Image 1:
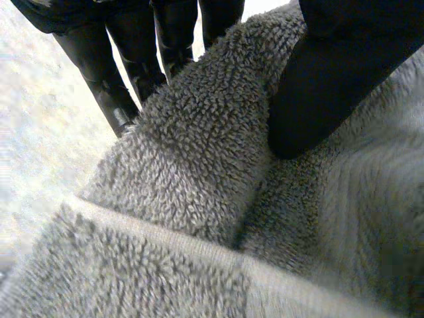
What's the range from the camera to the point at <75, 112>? 43.8 cm
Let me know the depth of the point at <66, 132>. 43.7 cm
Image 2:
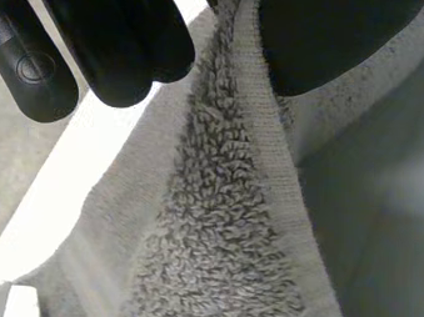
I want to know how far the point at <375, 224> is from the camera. 21.5 cm
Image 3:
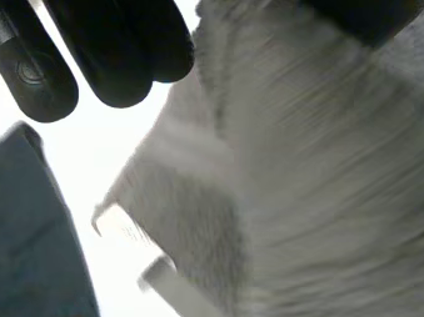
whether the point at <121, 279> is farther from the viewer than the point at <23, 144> no
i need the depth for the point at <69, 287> 33.1 cm
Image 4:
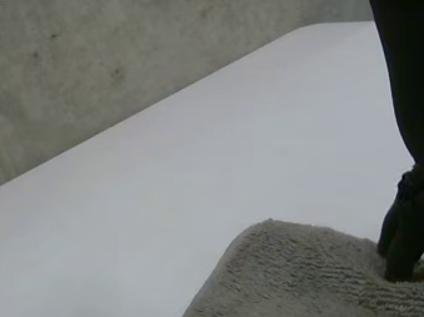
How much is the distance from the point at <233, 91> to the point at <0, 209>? 37.3 cm
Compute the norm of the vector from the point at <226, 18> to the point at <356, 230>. 60.3 cm
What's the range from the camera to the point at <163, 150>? 62.7 cm
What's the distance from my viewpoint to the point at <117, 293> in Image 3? 31.4 cm
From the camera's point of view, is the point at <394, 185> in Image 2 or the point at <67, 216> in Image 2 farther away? the point at <67, 216> in Image 2
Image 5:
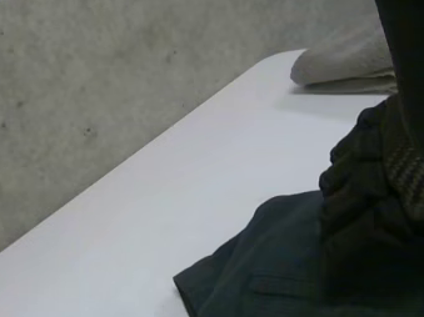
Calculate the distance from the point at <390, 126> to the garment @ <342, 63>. 42.2 cm
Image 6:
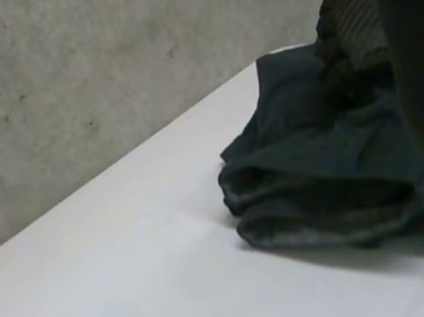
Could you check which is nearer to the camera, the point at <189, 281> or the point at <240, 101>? the point at <189, 281>
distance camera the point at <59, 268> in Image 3 34.5 cm
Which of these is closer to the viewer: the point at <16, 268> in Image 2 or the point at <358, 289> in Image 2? the point at <358, 289> in Image 2
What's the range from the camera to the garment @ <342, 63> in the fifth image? 65.4 cm
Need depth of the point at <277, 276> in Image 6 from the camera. 40.6 cm
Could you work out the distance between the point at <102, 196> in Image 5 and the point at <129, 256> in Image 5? 20.8 cm
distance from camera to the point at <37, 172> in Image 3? 40.4 cm
